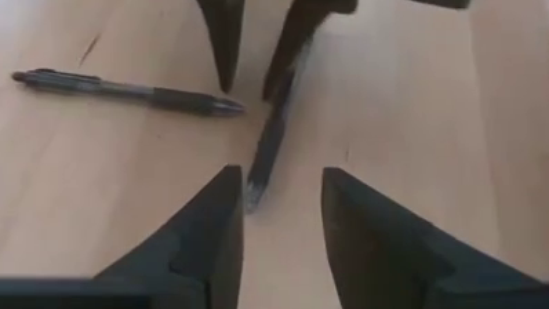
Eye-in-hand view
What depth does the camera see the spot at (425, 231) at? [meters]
0.075 m
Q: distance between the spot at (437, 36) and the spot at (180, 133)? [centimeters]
17.5 cm
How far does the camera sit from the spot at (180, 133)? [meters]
0.245 m
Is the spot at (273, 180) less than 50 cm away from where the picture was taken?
yes
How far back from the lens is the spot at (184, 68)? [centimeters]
26.7 cm
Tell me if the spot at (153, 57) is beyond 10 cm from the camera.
yes
